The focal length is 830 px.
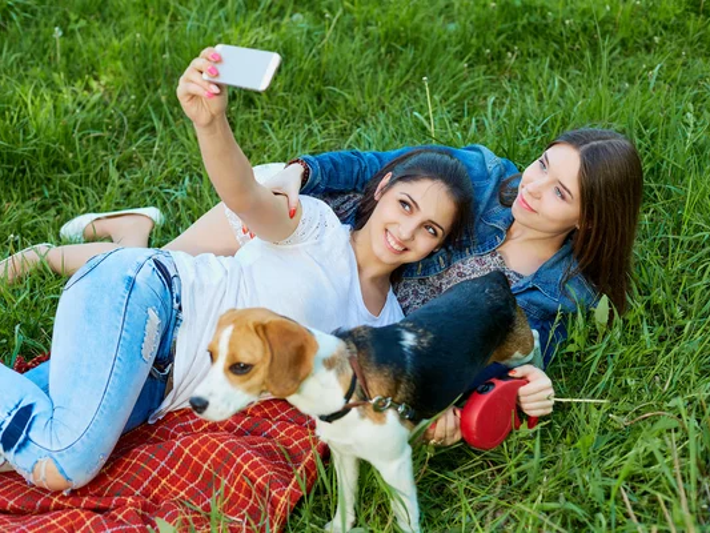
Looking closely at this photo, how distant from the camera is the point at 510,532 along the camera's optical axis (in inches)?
112

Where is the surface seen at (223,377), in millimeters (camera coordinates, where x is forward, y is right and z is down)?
(2459, -388, 327)

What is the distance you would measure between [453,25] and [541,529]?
3589 mm

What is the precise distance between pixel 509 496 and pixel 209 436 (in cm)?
117

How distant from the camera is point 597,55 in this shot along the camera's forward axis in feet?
17.3

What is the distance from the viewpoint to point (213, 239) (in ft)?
13.1

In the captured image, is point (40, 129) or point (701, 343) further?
point (40, 129)

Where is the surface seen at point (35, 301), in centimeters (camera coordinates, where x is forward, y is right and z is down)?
(398, -152, 17)

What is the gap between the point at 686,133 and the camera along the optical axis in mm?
4379

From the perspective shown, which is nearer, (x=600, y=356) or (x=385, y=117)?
(x=600, y=356)

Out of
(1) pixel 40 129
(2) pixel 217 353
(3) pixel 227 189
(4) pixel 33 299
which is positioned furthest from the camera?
(1) pixel 40 129

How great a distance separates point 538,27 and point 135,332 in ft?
11.5

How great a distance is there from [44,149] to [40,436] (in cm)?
220

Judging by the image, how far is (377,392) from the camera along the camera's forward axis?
8.90 ft

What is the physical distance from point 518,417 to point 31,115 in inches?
126

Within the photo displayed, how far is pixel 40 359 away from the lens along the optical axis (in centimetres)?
369

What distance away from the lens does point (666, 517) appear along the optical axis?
8.26 ft

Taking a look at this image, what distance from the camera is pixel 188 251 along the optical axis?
3.99 m

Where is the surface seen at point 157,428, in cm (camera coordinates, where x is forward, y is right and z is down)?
(344, -81, 67)

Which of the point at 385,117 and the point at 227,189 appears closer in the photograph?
the point at 227,189

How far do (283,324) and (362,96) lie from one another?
3006mm

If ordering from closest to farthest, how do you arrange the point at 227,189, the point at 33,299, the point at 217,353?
the point at 217,353, the point at 227,189, the point at 33,299

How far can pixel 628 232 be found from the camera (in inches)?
146
